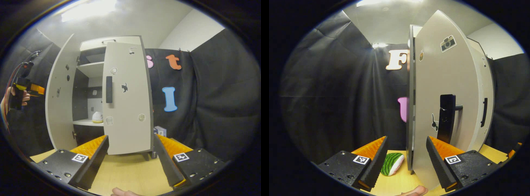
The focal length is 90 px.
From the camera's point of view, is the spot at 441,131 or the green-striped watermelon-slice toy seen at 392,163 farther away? green-striped watermelon-slice toy seen at 392,163
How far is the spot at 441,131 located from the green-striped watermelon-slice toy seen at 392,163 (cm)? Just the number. 45.9
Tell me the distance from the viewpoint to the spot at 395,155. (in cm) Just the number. 46.9
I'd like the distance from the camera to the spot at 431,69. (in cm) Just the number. 24.2
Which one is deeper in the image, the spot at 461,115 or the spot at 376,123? spot at 376,123
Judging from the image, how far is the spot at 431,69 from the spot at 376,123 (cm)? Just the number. 73.1
